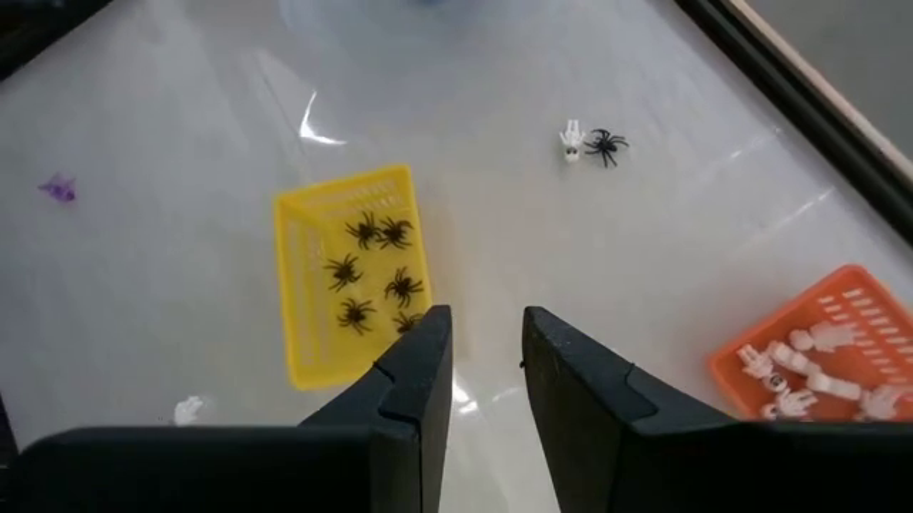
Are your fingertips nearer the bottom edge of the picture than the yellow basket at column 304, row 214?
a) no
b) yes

b

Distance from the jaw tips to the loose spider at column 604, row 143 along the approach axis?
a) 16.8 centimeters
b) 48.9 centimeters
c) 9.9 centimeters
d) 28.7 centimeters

d

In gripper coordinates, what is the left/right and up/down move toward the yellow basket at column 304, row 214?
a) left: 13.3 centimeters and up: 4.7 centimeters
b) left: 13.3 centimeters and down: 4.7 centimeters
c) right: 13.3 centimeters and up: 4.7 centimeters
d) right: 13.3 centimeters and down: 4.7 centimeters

b

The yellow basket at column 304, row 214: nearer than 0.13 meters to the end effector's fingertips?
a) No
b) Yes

a

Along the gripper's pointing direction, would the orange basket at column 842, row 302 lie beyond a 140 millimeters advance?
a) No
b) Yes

b

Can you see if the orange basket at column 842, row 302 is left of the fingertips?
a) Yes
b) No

b

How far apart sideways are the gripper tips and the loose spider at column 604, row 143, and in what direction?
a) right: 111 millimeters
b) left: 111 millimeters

a

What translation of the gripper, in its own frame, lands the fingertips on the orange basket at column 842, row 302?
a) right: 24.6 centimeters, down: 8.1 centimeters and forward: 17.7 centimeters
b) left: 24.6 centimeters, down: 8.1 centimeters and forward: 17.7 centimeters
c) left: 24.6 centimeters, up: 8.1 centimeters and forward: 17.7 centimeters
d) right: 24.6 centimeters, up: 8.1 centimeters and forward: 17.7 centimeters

a

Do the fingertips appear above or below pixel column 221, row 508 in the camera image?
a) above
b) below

a

